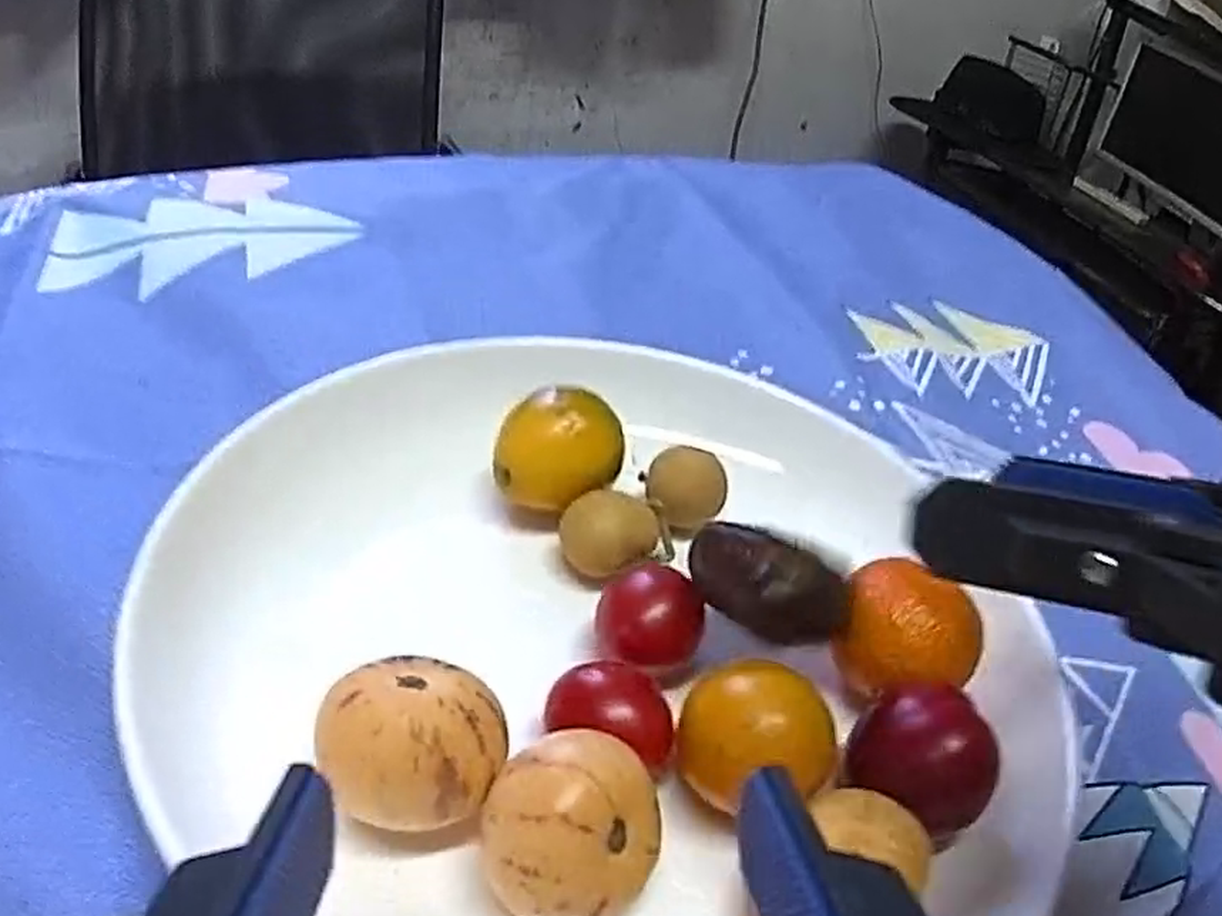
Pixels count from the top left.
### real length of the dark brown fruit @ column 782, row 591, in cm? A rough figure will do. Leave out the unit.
5

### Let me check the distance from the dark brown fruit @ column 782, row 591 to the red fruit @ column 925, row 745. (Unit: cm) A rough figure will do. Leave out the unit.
5

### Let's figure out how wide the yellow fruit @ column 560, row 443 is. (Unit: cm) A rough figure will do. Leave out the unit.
4

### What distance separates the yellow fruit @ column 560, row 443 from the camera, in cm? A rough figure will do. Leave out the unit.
26

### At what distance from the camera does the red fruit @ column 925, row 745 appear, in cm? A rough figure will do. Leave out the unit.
19

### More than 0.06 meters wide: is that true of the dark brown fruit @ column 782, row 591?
no

